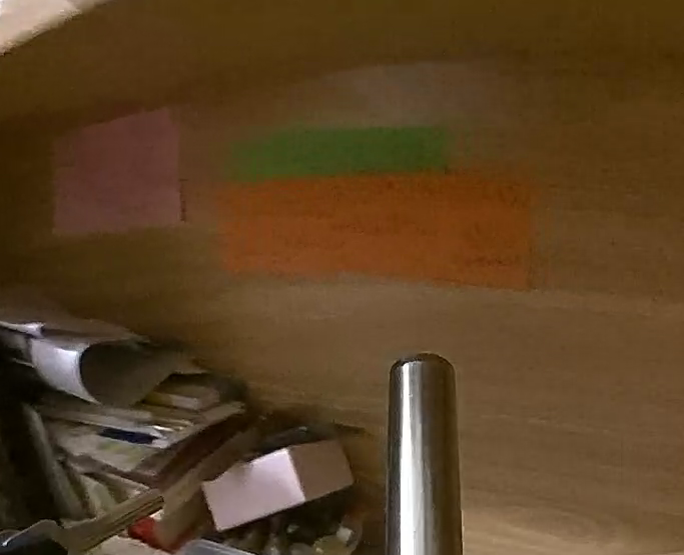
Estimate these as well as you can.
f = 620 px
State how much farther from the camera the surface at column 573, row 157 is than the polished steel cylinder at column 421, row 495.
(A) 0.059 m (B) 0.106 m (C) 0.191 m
C

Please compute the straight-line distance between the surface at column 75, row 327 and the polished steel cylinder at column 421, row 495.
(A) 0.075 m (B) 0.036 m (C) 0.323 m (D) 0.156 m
C

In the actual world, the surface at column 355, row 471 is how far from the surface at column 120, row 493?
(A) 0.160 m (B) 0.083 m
A

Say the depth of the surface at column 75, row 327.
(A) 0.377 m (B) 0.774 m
A

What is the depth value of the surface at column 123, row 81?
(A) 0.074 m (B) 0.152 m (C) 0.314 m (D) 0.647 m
C

